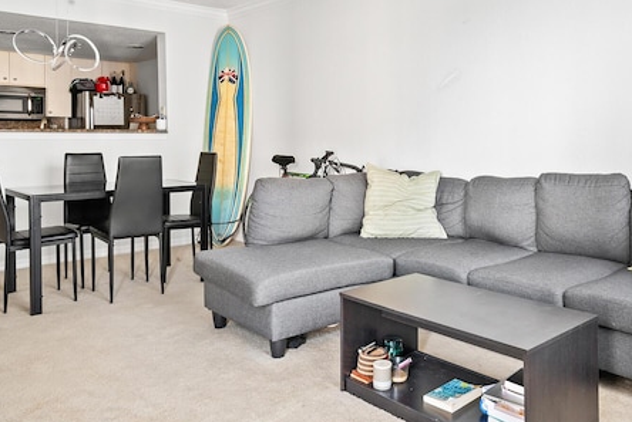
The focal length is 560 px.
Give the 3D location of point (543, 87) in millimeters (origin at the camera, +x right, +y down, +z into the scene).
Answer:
(1415, -771, 3369)

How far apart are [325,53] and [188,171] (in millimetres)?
2058

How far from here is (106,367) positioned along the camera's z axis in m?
2.77

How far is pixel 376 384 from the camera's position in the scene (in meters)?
2.33

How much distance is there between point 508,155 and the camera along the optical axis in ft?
11.8

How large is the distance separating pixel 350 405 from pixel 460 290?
672mm

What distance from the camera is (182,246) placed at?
18.6 feet

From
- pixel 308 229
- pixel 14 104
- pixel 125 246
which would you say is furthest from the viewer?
pixel 14 104

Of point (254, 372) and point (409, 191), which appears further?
point (409, 191)

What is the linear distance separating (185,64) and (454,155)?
10.5 ft

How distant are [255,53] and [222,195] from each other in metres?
1.50

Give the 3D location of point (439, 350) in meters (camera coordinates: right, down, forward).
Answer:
(0.64, 0.72, 2.90)

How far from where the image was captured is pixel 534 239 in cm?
320

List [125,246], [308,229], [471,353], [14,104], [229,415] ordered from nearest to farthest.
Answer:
[229,415] < [471,353] < [308,229] < [125,246] < [14,104]

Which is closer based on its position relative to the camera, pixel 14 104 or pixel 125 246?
pixel 125 246

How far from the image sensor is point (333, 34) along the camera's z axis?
15.6 ft

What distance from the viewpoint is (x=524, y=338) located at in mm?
1832

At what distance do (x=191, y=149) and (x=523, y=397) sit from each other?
4.68m

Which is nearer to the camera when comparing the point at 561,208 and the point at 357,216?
the point at 561,208

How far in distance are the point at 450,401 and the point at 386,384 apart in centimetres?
30

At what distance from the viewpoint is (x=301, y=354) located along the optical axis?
113 inches

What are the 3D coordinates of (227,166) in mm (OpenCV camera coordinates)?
(-915, -461, 5773)

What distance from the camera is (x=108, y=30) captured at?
544 cm
